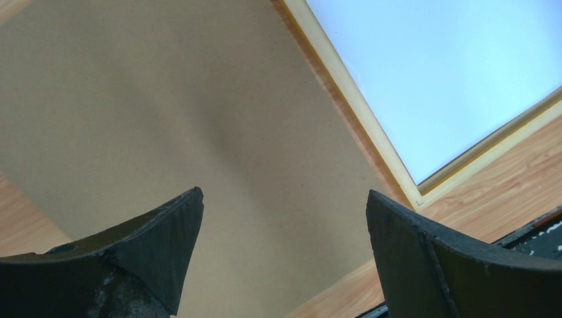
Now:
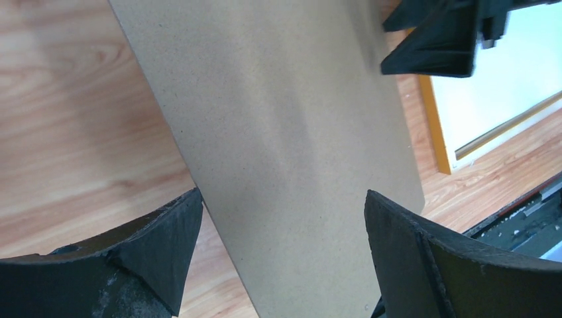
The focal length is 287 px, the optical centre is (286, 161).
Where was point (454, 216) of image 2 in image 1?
hidden
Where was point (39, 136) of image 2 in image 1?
out of view
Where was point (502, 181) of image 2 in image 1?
[526, 188]
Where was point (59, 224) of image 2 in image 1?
hidden
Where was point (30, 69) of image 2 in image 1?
out of view
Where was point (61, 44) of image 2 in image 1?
out of view
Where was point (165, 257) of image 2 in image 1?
on the gripper
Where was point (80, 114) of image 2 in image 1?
[7, 205]
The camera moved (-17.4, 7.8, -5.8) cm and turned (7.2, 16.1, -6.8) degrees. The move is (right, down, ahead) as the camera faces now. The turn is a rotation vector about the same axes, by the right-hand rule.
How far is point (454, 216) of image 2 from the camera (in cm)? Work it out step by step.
In image 1: hidden, so can't triangulate
Depth ≈ 43.6 cm
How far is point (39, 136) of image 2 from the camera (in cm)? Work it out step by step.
In image 1: out of view, so can't triangulate
Depth ≈ 24.2 cm
